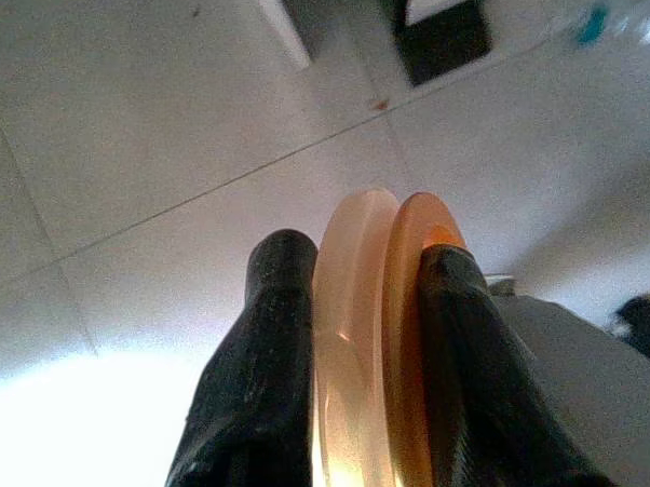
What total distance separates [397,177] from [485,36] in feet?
0.735

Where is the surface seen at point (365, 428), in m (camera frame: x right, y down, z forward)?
(0.007, 0.031, 0.073)

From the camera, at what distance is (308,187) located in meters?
0.652

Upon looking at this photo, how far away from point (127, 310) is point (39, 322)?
0.162 metres

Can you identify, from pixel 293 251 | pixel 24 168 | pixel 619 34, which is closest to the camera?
pixel 293 251

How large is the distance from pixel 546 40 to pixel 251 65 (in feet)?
1.355

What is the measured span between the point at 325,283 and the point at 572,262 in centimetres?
63.3

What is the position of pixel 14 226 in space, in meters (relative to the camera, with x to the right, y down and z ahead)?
(-0.506, -0.028, 0.719)

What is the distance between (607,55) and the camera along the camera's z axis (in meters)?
0.586

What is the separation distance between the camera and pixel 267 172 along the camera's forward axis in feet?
2.159

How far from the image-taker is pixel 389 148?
630 mm

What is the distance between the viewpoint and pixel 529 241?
0.617 metres

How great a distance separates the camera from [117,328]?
0.714m

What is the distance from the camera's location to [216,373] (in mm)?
62

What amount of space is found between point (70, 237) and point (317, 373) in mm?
751

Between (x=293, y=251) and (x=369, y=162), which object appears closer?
(x=293, y=251)

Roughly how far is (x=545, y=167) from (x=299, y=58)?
14.59 inches

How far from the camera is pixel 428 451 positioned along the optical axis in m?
0.074

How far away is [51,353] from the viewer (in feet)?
2.413

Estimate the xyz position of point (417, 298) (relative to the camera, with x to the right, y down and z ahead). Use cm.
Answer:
(1.8, 1.0, 8.4)

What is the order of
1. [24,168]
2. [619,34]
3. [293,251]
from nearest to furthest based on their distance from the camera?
1. [293,251]
2. [619,34]
3. [24,168]

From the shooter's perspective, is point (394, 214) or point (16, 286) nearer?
point (394, 214)
